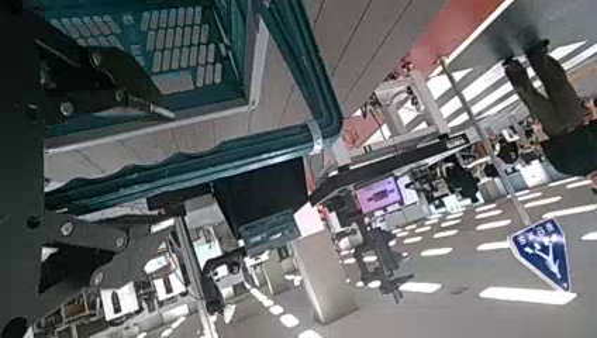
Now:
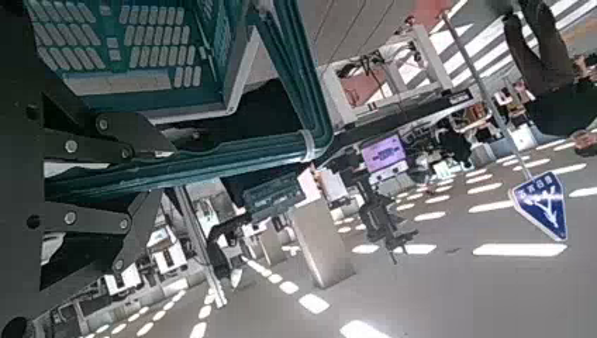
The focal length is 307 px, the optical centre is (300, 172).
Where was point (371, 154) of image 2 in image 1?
[365, 195]
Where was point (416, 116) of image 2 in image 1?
[410, 160]
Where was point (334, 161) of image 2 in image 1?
[329, 200]
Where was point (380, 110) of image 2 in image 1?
[376, 153]
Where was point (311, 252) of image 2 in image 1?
[312, 285]
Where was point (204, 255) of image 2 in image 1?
[198, 288]
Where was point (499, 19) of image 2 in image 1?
[498, 63]
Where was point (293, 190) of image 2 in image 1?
[289, 227]
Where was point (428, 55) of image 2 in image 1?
[425, 100]
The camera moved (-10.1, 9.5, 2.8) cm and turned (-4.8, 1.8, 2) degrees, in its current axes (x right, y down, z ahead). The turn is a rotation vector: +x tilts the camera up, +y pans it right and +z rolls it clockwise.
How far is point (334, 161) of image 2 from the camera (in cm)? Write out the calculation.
In image 1: (329, 200)
Lens distortion: small
Corrected for the turn = (329, 200) rotated by (4.8, -1.8, -2) degrees = (320, 173)
Parallax in x = 320 - 334 = -14 px
Pixels from centre = 320 - 300 = 20 px
Depth = (focal length × move right - pixels from centre × move ahead) / parallax = (307 × (-10.1) - 20 × 2.8) / (-14) = (-3100.7 - 56) / (-14) = -3156.7 / (-14) = 225.5 cm
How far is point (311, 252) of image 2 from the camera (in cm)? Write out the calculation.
In image 1: (312, 285)
Lens distortion: small
Corrected for the turn = (312, 285) rotated by (4.8, -1.8, -2) degrees = (306, 256)
Parallax in x = 306 - 311 = -5 px, too small to triangulate
Estimated depth ≈ 620.2 cm
